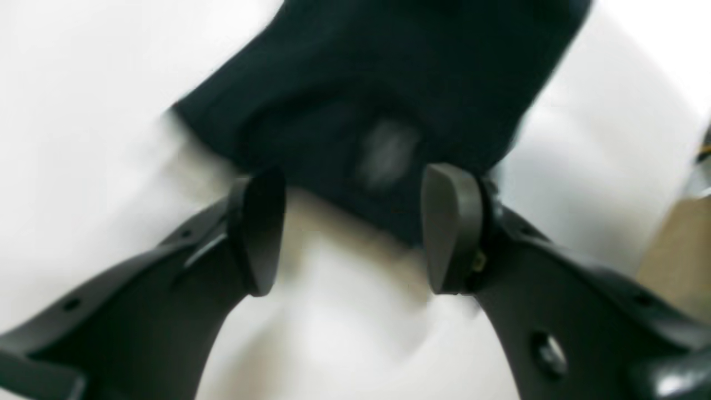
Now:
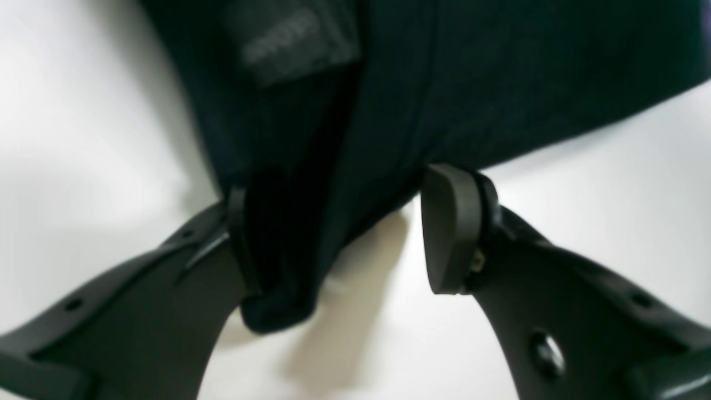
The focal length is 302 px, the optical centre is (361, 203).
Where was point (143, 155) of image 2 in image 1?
[187, 202]
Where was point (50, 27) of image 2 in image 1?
[138, 138]
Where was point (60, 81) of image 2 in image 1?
[143, 166]
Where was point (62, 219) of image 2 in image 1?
[141, 242]
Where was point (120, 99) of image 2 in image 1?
[176, 172]
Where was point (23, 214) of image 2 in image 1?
[119, 241]
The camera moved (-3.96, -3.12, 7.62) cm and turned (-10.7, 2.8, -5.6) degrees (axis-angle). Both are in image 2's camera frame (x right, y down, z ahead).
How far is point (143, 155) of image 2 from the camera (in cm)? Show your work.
Same point in image 1: (187, 202)
Lens distortion: small
With the camera's turn undone = (187, 202) rotated by (10.7, -2.8, 5.6) degrees = (166, 125)
Parallax in y = 125 − 155 = -30 px
Pixels from centre = 125 − 203 = -78 px
Depth = (focal length × move down − pixels from centre × move ahead) ÷ parallax = (302 × (-3.12) − (-78) × 7.62) ÷ (-30) = (-942.24 − (-594.36)) ÷ (-30) = -347.88 ÷ (-30) = 11.6 cm
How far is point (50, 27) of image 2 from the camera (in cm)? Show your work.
Same point in image 1: (138, 138)
Lens distortion: too large to triangulate
Estimated depth ≈ 11.2 cm
